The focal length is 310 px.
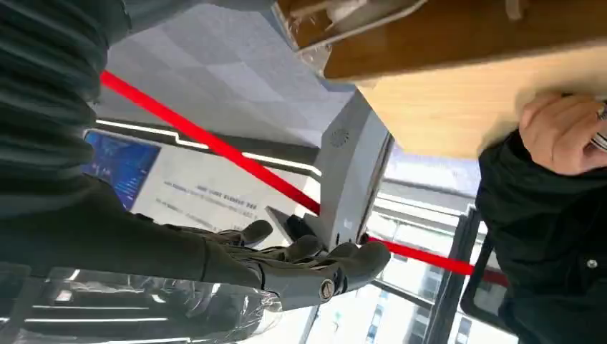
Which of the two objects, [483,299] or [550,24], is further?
[483,299]

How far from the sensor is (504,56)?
0.382 feet

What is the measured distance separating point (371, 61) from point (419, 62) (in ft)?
0.087

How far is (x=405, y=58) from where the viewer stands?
0.146 m

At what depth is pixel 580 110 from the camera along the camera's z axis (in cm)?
29.0

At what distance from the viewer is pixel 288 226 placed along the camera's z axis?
1.223 meters

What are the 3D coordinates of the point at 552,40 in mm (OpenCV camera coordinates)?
(86, -46, 106)

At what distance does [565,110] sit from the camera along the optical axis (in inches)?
11.76

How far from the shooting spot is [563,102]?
30.5 centimetres

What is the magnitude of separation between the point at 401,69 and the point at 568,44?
6.1cm

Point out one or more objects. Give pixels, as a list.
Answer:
- grey-white sensor stand (351,180)

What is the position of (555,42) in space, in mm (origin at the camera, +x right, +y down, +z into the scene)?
(87, -45, 106)

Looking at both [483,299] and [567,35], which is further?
[483,299]

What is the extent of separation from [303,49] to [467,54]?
8.9 centimetres

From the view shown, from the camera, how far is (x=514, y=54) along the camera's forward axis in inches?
4.49

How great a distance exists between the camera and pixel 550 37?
4.22 inches

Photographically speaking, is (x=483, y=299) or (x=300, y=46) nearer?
(x=300, y=46)

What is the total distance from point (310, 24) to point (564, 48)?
12.0cm
